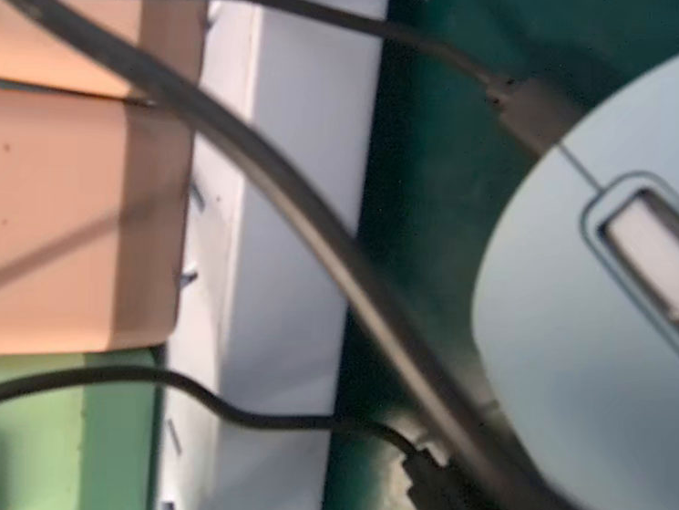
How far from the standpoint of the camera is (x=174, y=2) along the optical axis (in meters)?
0.095

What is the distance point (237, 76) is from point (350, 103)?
0.78 inches

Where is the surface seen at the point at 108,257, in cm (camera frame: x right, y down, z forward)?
(-3.8, 0.0, 9.4)

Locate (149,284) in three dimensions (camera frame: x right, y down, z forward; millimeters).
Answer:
(-33, 4, 100)

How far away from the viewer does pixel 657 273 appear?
0.250ft

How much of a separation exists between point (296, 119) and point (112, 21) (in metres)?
0.032

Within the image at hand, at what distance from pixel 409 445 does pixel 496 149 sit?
5.2cm

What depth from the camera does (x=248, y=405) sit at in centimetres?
10.3

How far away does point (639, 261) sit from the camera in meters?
0.077

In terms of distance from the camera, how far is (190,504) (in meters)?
0.104

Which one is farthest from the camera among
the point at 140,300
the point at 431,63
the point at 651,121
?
the point at 431,63

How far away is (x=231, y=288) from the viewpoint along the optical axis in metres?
0.097

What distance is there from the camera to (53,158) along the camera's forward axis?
0.086 meters

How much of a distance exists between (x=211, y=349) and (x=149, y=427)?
2.1cm

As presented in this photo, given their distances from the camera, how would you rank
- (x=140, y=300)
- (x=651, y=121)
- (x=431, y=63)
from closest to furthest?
(x=651, y=121)
(x=140, y=300)
(x=431, y=63)

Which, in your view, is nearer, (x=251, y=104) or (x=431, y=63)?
(x=251, y=104)

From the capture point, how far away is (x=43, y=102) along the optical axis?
0.279 ft

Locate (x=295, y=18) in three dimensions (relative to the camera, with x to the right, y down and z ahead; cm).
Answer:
(-0.8, -3.4, 9.6)

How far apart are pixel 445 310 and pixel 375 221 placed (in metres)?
0.021

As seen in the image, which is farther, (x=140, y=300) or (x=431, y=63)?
(x=431, y=63)

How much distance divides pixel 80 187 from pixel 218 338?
32mm

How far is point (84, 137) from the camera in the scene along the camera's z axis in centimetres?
8.8
